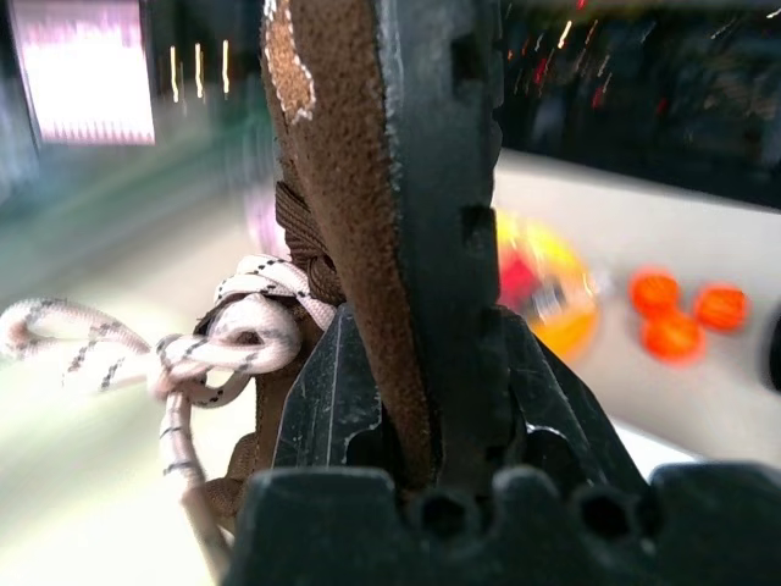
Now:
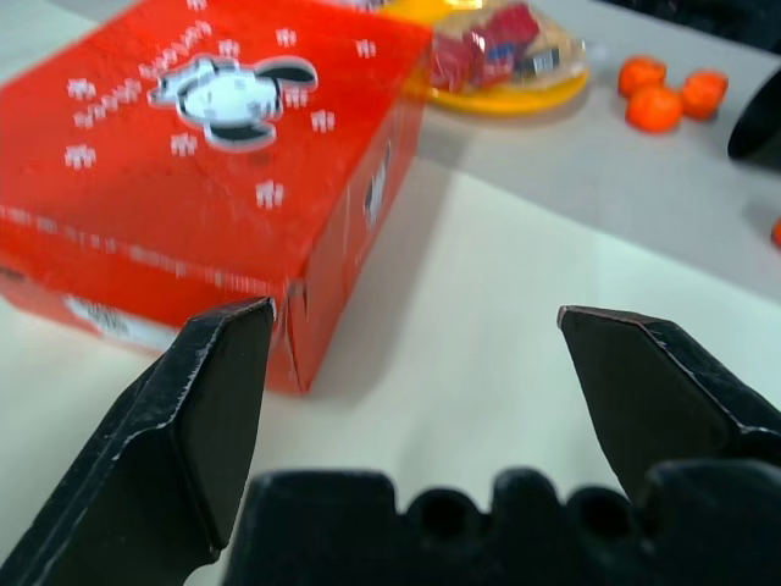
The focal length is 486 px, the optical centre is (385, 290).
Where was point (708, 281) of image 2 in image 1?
out of view
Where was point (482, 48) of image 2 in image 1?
hidden
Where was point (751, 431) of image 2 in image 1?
on the gripper
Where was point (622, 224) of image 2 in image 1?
hidden
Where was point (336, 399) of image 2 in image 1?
out of view
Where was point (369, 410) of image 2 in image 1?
out of view
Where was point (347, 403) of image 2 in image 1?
out of view
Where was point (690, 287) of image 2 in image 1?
out of view
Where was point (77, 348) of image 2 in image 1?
out of view
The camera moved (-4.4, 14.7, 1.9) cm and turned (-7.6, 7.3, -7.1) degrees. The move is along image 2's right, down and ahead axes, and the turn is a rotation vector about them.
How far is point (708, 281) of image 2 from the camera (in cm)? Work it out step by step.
In image 1: out of view, so can't triangulate
Estimated depth ≈ 27.7 cm
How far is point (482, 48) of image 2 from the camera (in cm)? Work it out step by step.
In image 1: hidden, so can't triangulate
Estimated depth ≈ 35.5 cm
